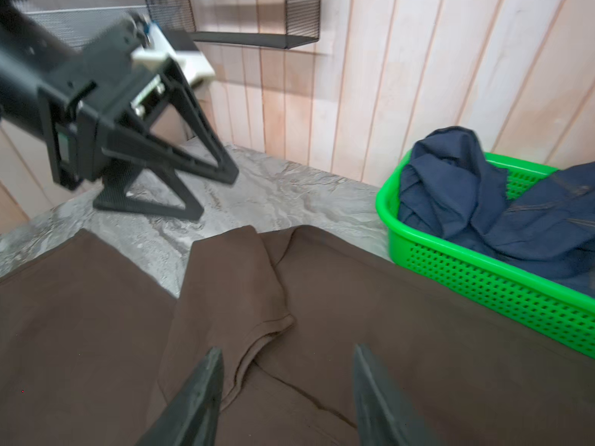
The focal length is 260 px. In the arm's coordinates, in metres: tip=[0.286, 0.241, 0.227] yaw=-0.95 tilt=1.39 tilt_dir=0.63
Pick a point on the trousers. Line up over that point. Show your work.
Trousers: pixel (450, 345)
Where the gripper would land: below the picture
Gap right in the picture ≈ 0.189 m
Gap up in the picture ≈ 0.108 m
Picture right, in the arm's axes = (cos(yaw), sin(yaw)) = (cos(-0.95), sin(-0.95)) = (0.582, -0.813)
Picture up, in the arm's axes = (-sin(yaw), cos(yaw)) = (0.813, 0.582)
Move = gap right × picture right + gap up × picture up = 0.189 × (0.582, -0.813) + 0.108 × (0.813, 0.582) = (0.198, -0.091) m
Goal = tip + move = (0.286, 0.241) + (0.198, -0.091) = (0.484, 0.150) m
Distance to move = √(0.198² + (-0.091)²) = 0.218 m
Lined up already (within 0.02 m)? 0.218 ≥ 0.02, so no
